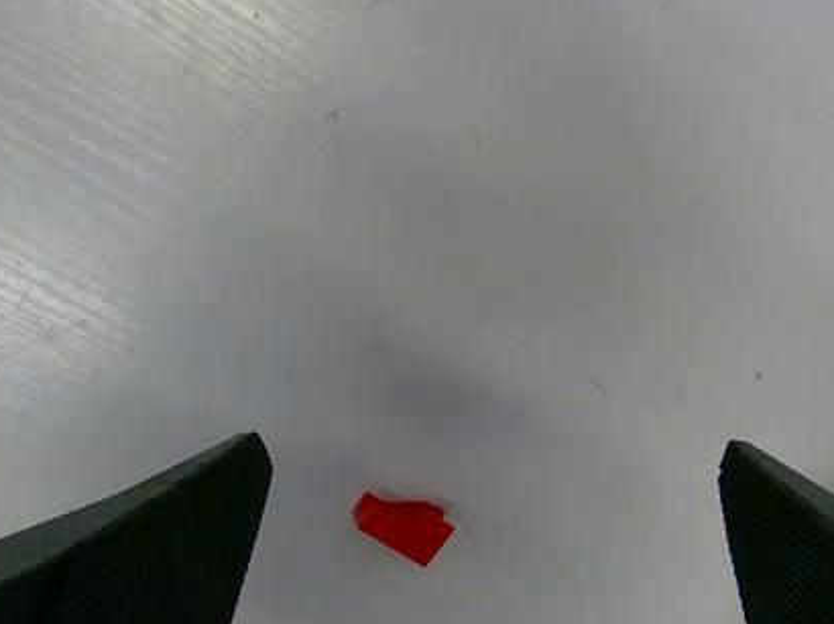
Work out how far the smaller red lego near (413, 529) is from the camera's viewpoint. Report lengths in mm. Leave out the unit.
292
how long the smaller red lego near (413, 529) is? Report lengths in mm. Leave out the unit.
35
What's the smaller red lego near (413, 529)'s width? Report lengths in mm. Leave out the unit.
18
